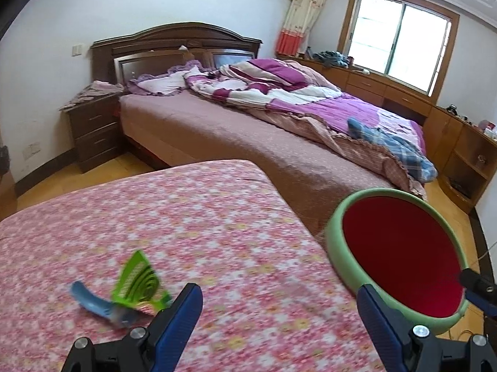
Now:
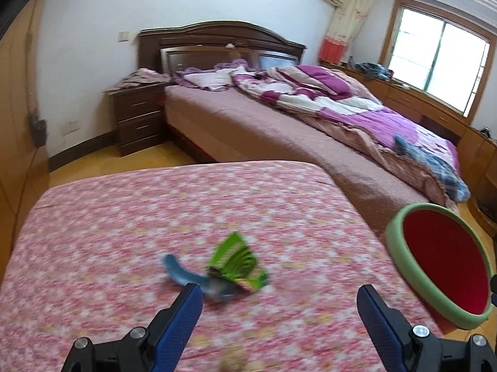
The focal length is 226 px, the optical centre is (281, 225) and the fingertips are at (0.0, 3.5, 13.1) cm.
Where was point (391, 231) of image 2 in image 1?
[331, 227]
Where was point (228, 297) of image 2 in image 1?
[128, 322]
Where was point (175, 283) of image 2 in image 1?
[86, 310]
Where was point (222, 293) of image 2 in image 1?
[122, 318]
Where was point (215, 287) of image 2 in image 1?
[116, 313]
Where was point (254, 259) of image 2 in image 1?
[157, 279]
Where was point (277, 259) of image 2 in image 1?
[185, 276]
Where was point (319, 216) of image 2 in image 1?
[240, 220]
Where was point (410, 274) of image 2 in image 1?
[350, 278]
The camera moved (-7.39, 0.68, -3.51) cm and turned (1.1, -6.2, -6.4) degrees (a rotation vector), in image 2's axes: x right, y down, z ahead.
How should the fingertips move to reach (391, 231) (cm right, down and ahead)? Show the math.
In image 1: (331, 227)
Lens distortion: too large to triangulate
Depth by eye ≈ 30.8 cm
Right of the camera ≈ 16.4 cm
Down from the camera ≈ 0.9 cm
From the fingertips = (right, down, depth) - fingertips = (16.4, 0.9, 30.8) - (0.0, 3.5, 13.1) = (16.4, -2.6, 17.7) cm
Is that point where the fingertips would close? no
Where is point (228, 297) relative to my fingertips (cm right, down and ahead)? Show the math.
In image 1: (128, 322)
Lens distortion: too large to triangulate
Depth by eye ≈ 19.7 cm
Right of the camera ≈ -4.9 cm
Down from the camera ≈ 6.6 cm
From the fingertips = (right, down, depth) - fingertips = (-4.9, 6.6, 19.7) - (0.0, 3.5, 13.1) = (-4.9, 3.1, 6.6) cm
Is that point where the fingertips would close? no
